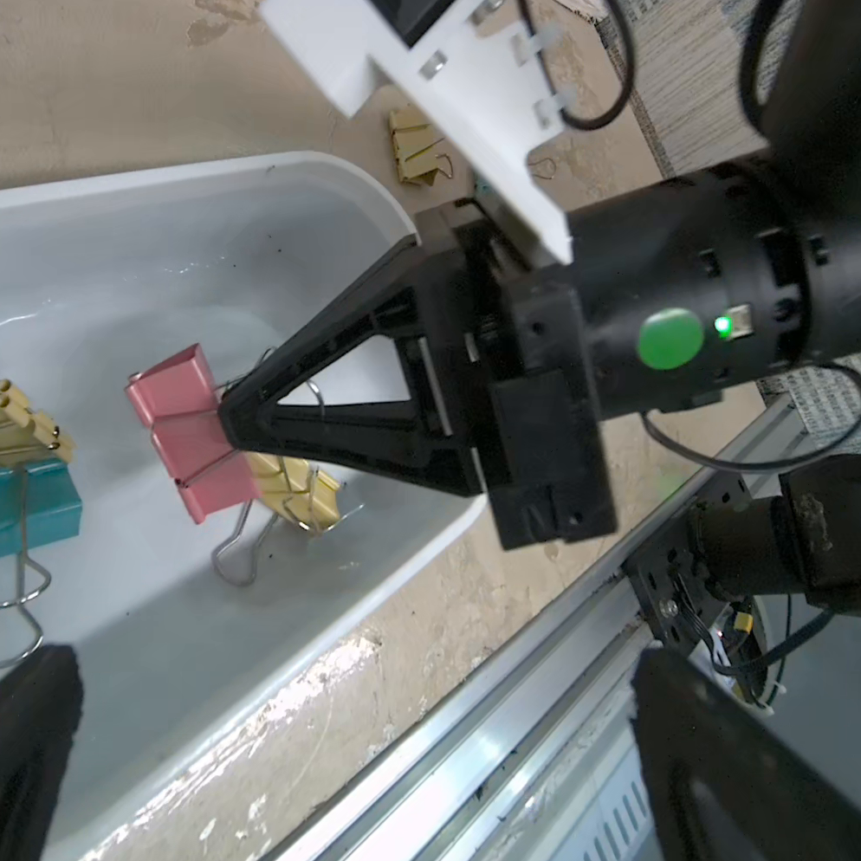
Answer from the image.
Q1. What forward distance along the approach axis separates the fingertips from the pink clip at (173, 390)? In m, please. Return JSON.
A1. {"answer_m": 0.088}

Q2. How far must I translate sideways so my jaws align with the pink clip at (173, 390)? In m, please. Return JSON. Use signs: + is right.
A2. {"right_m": -0.057}

